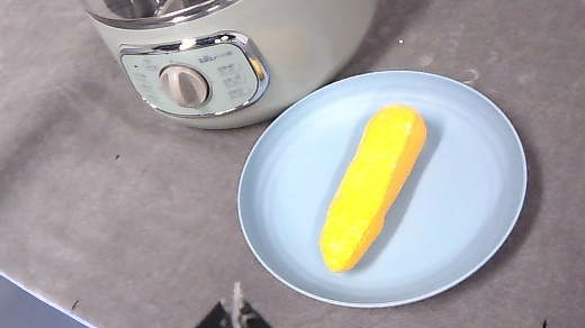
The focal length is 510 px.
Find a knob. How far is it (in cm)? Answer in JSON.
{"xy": [186, 87], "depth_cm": 39.9}
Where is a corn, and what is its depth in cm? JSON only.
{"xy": [394, 137], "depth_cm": 35.7}
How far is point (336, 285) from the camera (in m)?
0.35
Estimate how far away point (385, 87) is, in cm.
41.3
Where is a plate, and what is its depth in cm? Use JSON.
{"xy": [453, 213], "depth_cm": 35.1}
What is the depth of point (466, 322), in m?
0.32
